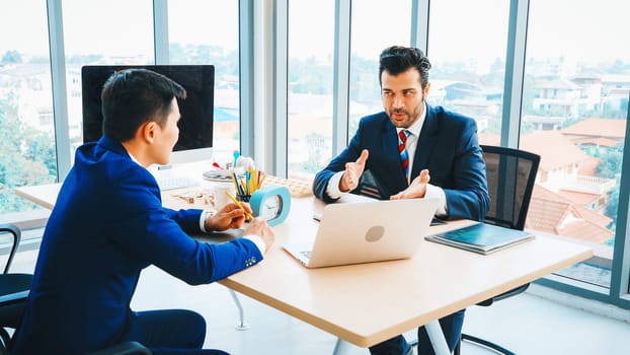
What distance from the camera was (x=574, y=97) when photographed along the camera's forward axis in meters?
3.05

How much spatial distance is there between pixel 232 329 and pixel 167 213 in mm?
1122

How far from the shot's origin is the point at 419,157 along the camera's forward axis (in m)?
2.28

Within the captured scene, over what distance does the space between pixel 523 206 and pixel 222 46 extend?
108 inches

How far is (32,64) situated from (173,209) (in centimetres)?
187

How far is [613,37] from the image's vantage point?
9.46 feet

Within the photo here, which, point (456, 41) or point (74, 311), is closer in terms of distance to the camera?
point (74, 311)

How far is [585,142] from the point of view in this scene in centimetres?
304

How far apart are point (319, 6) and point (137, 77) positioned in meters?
2.88

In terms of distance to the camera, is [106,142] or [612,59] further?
[612,59]

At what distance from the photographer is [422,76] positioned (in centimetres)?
230

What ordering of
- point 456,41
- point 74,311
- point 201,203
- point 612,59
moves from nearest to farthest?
point 74,311, point 201,203, point 612,59, point 456,41

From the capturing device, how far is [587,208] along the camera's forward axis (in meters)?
3.08

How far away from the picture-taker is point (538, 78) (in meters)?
3.17

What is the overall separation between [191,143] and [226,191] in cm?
68

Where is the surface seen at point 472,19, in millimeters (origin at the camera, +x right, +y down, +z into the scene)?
(841, -841, 3320)

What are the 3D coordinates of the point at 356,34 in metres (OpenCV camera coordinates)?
(0.27, -0.92, 4.02)

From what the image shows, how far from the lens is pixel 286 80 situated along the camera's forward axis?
14.9 feet

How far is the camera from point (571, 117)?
3.08 meters

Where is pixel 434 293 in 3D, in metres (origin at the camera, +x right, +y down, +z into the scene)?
(0.27, 0.26, 1.38)

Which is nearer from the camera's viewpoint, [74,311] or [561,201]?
[74,311]

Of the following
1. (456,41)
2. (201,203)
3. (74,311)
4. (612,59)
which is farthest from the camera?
(456,41)

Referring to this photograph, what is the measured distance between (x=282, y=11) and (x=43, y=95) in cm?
171
